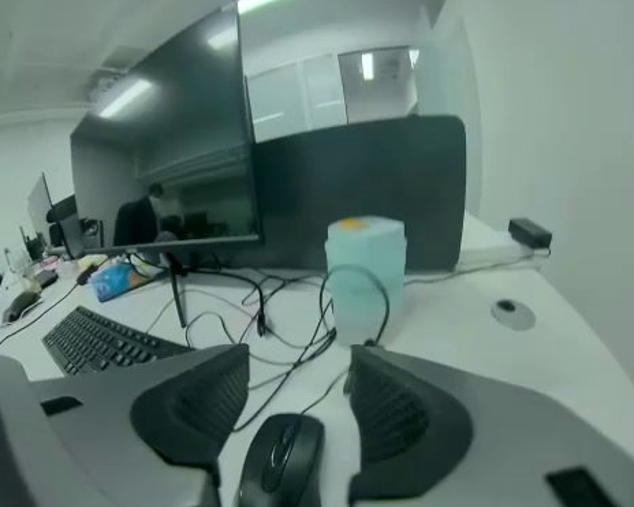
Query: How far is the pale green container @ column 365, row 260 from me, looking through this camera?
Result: 181mm.
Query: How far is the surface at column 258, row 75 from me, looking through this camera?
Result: 2445mm.
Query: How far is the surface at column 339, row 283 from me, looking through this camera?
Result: 199mm.
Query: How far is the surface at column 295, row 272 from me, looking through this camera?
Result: 404mm.
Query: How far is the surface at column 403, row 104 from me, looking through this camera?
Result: 2469mm.
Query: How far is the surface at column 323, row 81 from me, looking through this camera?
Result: 2370mm.
